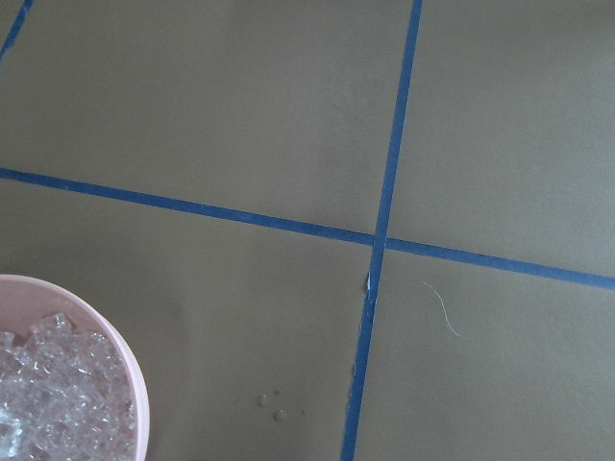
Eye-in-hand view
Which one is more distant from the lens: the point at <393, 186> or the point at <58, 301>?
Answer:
point at <393, 186>
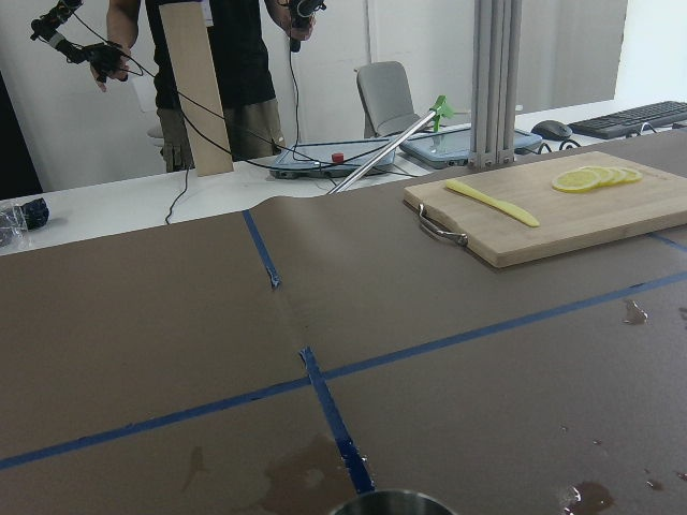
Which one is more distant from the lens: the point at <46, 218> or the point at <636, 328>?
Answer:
point at <46, 218>
